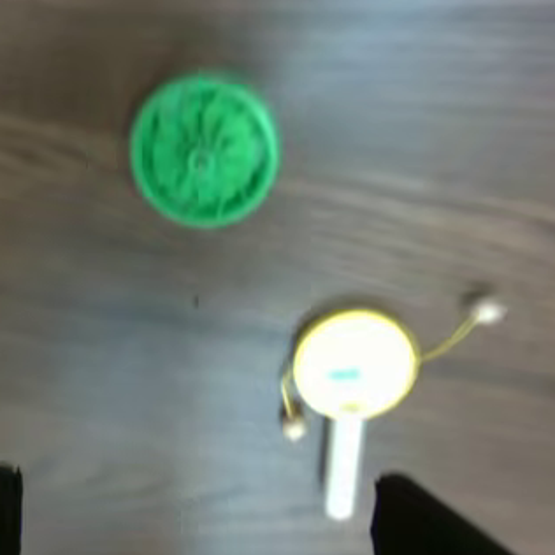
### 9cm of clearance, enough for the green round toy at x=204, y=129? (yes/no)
Yes

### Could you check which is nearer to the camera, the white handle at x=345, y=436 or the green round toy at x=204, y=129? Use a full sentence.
Of the two, the white handle at x=345, y=436 and the green round toy at x=204, y=129, the one nearest the camera is the green round toy.

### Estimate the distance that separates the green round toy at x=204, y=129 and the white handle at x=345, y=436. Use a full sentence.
Between the green round toy at x=204, y=129 and the white handle at x=345, y=436, the distance is 14.7cm.

